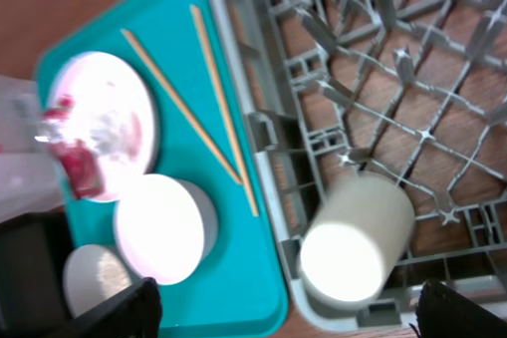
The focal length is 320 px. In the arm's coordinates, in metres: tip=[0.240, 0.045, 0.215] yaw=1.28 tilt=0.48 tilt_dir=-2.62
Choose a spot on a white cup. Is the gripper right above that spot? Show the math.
White cup: pixel (358, 235)
Going straight down, the gripper lands at: (358, 212)
Gap right in the picture: about 0.003 m
Gap up in the picture: about -0.011 m
Picture right, in the arm's axes = (cos(yaw), sin(yaw)) = (cos(1.28), sin(1.28)) = (0.287, 0.958)
Picture up, in the arm's axes = (-sin(yaw), cos(yaw)) = (-0.958, 0.287)
Move = gap right * picture right + gap up * picture up = 0.003 * (0.287, 0.958) + (-0.011) * (-0.958, 0.287) = (0.011, 0.000) m
Goal = tip + move = (0.240, 0.045) + (0.011, 0.000) = (0.251, 0.045) m
Distance to move = sqrt(0.011^2 + 0.000^2) = 0.011 m
Lined up (within 0.02 m)? 0.011 < 0.02, so yes
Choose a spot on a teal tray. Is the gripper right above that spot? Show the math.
Teal tray: pixel (227, 304)
Going straight down, the gripper lands at: (358, 212)
Gap right in the picture: about -0.163 m
Gap up in the picture: about -0.142 m
Picture right, in the arm's axes = (cos(yaw), sin(yaw)) = (cos(1.28), sin(1.28)) = (0.287, 0.958)
Picture up, in the arm's axes = (-sin(yaw), cos(yaw)) = (-0.958, 0.287)
Move = gap right * picture right + gap up * picture up = -0.163 * (0.287, 0.958) + (-0.142) * (-0.958, 0.287) = (0.089, -0.197) m
Goal = tip + move = (0.240, 0.045) + (0.089, -0.197) = (0.329, -0.152) m
Distance to move = sqrt(0.089^2 + (-0.197)^2) = 0.216 m
Lined up (within 0.02 m)? 0.216 >= 0.02, so no
